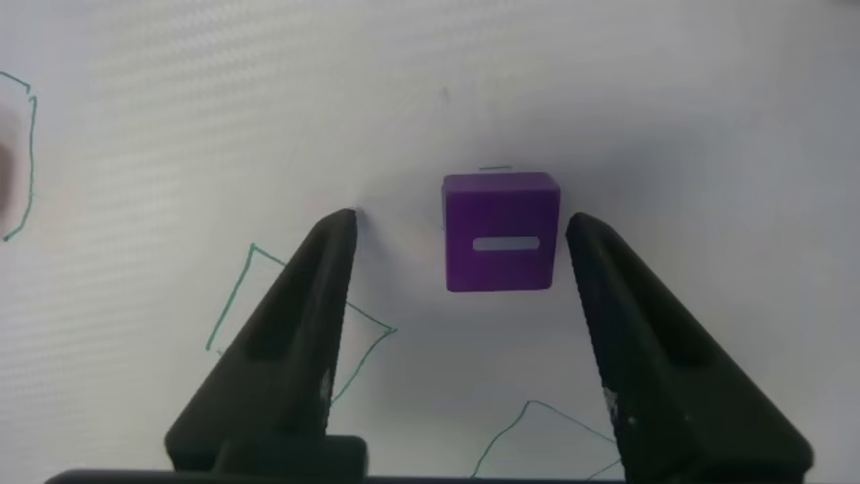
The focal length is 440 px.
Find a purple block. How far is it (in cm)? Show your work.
Pixel: (500, 206)
Edge pixels: (500, 173), (503, 289)
Apparent span = sqrt((503 - 500)^2 + (289 - 173)^2) = 116 px
True span: about 3.2 cm
Distance = focal length * true span / apparent span = 440 * 3.2 / 116 = 12.1 cm
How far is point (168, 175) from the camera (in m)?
0.124
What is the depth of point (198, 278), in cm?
13.8
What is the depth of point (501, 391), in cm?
15.9
